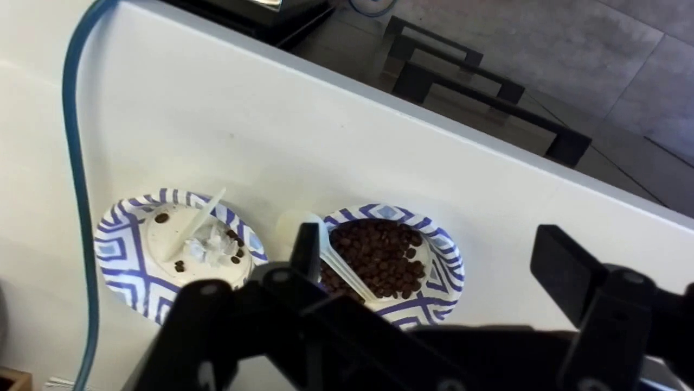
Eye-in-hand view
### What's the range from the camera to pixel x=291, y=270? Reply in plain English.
I'd estimate 0.118 m.

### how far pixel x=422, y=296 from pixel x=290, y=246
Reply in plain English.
They're about 0.130 m apart.

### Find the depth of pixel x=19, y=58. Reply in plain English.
Around 0.301 m.

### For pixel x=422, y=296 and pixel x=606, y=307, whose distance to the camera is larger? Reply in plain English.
It's pixel x=422, y=296.

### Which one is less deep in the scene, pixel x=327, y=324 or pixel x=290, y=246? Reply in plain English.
The nearer one is pixel x=327, y=324.

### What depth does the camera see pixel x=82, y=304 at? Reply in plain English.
0.426 m, roughly.

